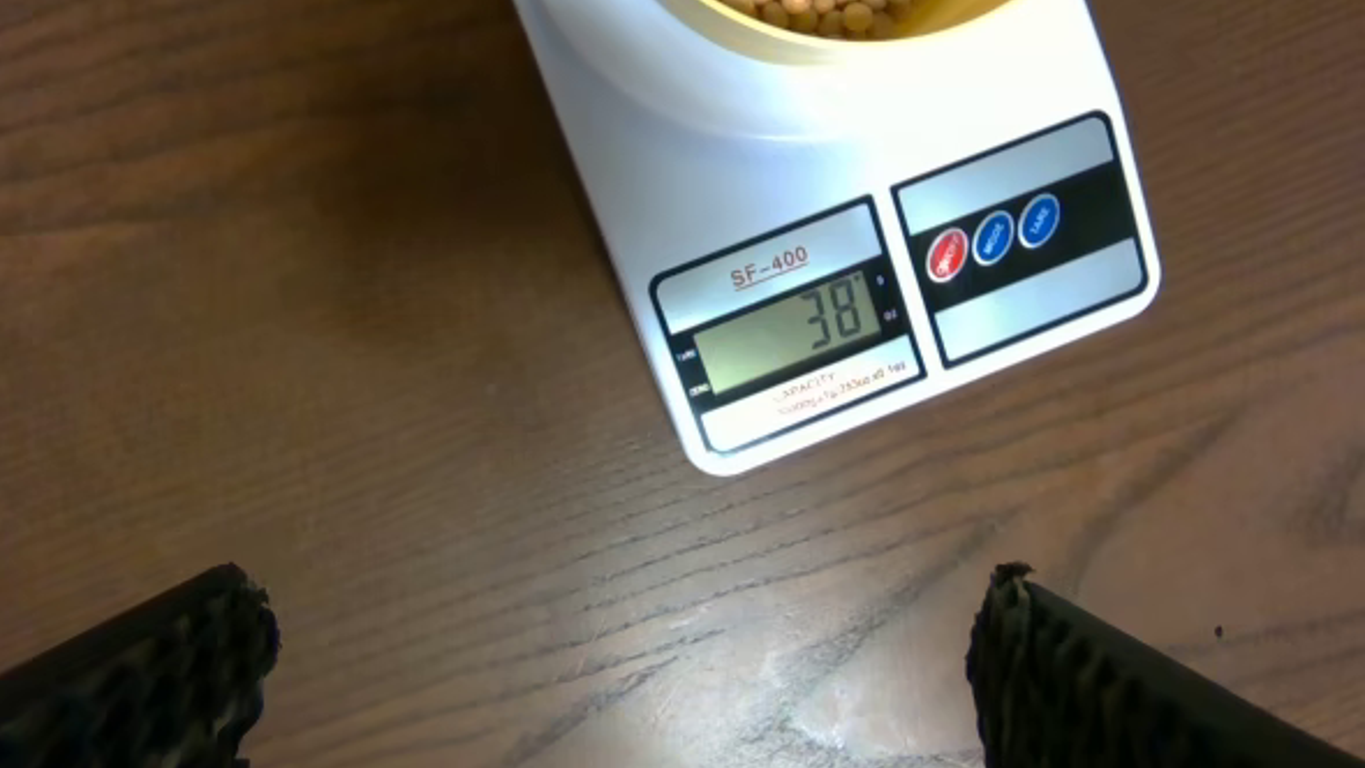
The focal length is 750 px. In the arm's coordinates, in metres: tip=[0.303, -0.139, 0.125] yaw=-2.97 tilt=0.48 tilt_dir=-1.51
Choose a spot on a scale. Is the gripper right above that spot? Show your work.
Scale: at (873, 218)
Spot straight below the gripper: (600, 477)
Gap right in the image ≈ 0.075 m
Gap up in the image ≈ 0.075 m
Image right, in the arm's axes = (cos(yaw), sin(yaw)) = (cos(-2.97), sin(-2.97)) = (-0.985, -0.171)
Image up, in the arm's axes = (-sin(yaw), cos(yaw)) = (0.171, -0.985)
Move = gap right * image right + gap up * image up = 0.075 * (-0.985, -0.171) + 0.075 * (0.171, -0.985) = (-0.061, -0.087) m
Target = tip + move = (0.303, -0.139) + (-0.061, -0.087) = (0.242, -0.226) m
Distance to move = sqrt((-0.061)^2 + (-0.087)^2) = 0.106 m
Lined up (within 0.02 m)? 0.106 >= 0.02, so no
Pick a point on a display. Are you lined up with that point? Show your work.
Display: at (813, 322)
Spot straight below the gripper: (600, 477)
Gap right in the image ≈ 0.059 m
Gap up in the image ≈ 0.047 m
Image right, in the arm's axes = (cos(yaw), sin(yaw)) = (cos(-2.97), sin(-2.97)) = (-0.985, -0.171)
Image up, in the arm's axes = (-sin(yaw), cos(yaw)) = (0.171, -0.985)
Move = gap right * image right + gap up * image up = 0.059 * (-0.985, -0.171) + 0.047 * (0.171, -0.985) = (-0.050, -0.056) m
Target = tip + move = (0.303, -0.139) + (-0.050, -0.056) = (0.253, -0.195) m
Distance to move = sqrt((-0.050)^2 + (-0.056)^2) = 0.075 m
Lined up (within 0.02 m)? 0.075 >= 0.02, so no
